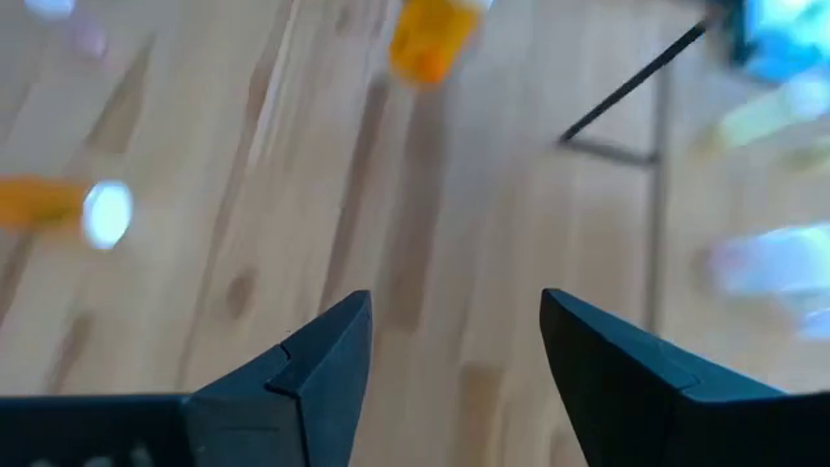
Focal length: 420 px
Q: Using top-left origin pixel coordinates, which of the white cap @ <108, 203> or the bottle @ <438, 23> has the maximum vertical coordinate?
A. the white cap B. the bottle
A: A
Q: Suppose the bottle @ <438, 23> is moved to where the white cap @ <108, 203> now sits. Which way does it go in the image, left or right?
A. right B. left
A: B
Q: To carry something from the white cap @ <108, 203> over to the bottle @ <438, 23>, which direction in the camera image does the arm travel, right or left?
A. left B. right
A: B
